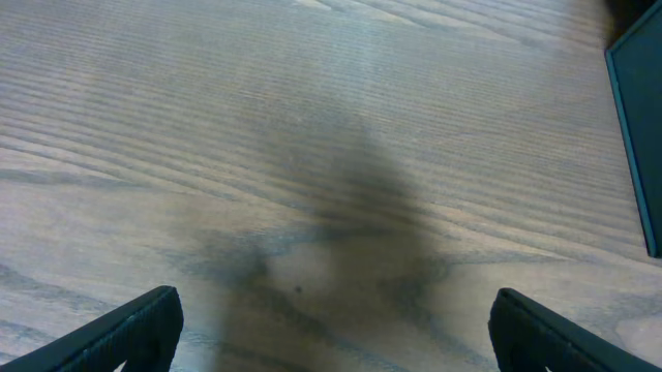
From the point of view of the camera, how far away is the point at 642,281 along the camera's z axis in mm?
196

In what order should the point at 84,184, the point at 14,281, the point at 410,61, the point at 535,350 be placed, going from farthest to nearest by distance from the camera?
the point at 410,61 > the point at 84,184 > the point at 14,281 > the point at 535,350

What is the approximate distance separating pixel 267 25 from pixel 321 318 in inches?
8.58

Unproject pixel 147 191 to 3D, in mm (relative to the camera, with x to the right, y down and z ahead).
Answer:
(-109, 3, 196)

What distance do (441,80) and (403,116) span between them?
0.048 m

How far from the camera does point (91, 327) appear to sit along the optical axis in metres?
0.068

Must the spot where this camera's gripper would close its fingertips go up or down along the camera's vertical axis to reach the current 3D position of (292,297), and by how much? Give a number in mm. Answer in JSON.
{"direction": "down", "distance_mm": 25}

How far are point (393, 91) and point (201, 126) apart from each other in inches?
5.32

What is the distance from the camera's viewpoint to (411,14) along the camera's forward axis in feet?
0.917

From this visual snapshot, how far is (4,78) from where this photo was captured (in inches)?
8.74

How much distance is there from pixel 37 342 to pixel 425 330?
0.191 meters

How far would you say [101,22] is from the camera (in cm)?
25.0

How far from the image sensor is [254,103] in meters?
0.229

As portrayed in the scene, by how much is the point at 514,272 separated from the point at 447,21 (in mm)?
208

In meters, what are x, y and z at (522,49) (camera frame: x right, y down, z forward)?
(0.156, -0.113, 0.273)

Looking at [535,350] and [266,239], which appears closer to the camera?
[535,350]

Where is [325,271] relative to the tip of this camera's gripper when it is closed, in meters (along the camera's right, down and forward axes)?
(-0.003, 0.013, 0.090)

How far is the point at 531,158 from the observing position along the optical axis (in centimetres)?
22.7

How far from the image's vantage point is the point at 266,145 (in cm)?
21.5

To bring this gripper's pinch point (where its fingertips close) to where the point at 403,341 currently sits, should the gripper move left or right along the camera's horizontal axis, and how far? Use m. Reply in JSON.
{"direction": "right", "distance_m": 0.037}

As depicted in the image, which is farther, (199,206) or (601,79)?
(601,79)

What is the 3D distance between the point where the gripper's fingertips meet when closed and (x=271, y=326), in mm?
90

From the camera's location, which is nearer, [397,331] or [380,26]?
[397,331]

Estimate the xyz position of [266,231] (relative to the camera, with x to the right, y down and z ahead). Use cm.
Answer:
(-3.8, 2.6, 19.2)

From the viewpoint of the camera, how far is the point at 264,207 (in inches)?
7.78

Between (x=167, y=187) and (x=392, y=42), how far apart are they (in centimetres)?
19.6

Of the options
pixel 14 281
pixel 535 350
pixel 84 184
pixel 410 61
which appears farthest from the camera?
pixel 410 61
